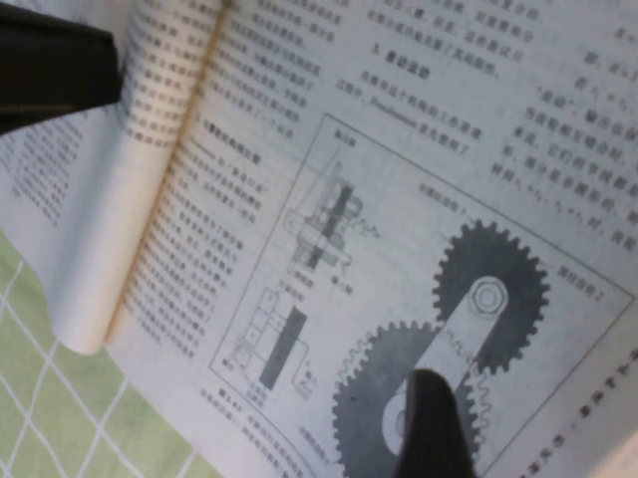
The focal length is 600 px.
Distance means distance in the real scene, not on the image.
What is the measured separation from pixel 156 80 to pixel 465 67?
108mm

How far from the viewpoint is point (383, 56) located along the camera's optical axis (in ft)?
0.61

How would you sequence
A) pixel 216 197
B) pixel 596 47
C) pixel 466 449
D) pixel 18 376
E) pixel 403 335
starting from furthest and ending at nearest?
pixel 18 376 → pixel 216 197 → pixel 403 335 → pixel 596 47 → pixel 466 449

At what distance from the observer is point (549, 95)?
159 mm

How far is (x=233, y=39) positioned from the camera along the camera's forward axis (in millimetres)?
219

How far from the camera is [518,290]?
16.4 cm

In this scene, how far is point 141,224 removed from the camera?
0.791ft

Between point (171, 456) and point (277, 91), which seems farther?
point (171, 456)

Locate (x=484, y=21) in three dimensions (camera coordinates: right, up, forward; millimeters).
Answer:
(46, 64, 168)

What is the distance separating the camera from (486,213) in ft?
0.55

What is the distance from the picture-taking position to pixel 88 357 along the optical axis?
29.0 cm

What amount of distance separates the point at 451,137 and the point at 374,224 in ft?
0.12

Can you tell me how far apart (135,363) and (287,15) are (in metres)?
0.15

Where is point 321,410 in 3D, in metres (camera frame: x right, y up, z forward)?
(0.001, -0.053, 0.201)

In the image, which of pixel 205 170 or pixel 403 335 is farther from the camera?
pixel 205 170

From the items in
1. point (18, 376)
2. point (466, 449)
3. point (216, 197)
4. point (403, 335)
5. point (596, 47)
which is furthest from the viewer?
point (18, 376)

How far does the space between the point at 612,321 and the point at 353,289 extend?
7.5cm

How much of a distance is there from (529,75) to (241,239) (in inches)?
4.35

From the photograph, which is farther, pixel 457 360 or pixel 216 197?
pixel 216 197

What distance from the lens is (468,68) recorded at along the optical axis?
0.17 meters

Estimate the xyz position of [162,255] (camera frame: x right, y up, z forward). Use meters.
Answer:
(-0.062, -0.001, 0.243)

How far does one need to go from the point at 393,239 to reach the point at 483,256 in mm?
29

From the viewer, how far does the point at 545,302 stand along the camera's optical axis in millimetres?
160
